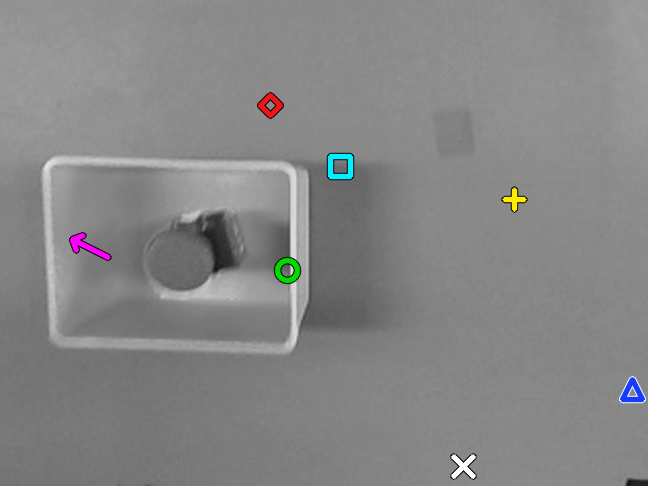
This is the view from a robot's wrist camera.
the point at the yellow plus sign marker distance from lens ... 49.6 cm
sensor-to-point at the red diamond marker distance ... 51.2 cm
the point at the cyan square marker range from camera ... 51.2 cm
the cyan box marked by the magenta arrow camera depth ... 49.8 cm
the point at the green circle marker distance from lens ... 52.9 cm
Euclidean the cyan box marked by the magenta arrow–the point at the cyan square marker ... 16.6 cm
